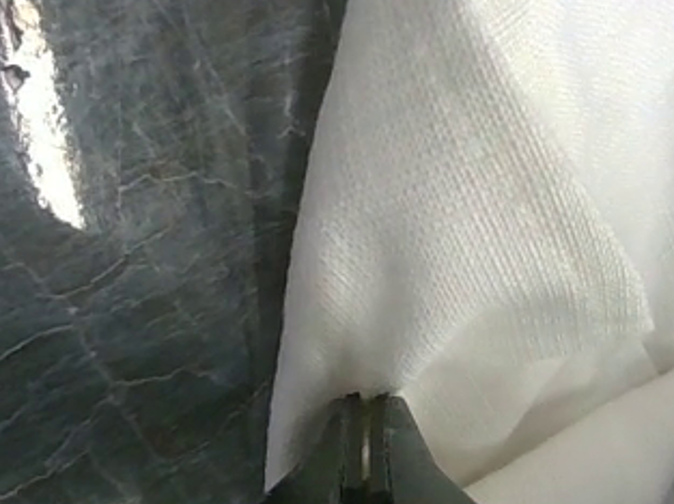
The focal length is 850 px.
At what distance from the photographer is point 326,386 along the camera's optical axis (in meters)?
0.139

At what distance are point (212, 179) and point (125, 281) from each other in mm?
19

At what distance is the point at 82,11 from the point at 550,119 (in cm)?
9.0

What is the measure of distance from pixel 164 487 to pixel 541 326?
0.229 feet

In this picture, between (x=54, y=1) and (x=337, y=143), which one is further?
(x=337, y=143)

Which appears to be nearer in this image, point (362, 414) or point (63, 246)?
point (63, 246)

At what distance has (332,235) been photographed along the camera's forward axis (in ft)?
0.427

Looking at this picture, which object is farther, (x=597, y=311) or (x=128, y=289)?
(x=597, y=311)

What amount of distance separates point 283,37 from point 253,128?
13 millimetres

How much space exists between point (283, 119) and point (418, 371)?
4.8 cm

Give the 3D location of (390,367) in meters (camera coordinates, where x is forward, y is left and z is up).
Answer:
(0.139, -0.009, -0.019)

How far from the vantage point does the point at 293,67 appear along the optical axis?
12.6 cm

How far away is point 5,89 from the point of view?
0.102 m

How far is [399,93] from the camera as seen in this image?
126 mm

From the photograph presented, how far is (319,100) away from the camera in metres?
0.130

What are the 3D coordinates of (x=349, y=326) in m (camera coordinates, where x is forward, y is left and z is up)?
(0.136, -0.002, -0.012)

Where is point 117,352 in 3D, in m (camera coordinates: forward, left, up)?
(0.121, 0.031, -0.014)

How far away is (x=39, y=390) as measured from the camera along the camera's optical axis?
0.116 meters

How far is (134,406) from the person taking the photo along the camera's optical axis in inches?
4.96

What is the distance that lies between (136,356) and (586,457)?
11.1cm

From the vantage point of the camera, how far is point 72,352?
117mm
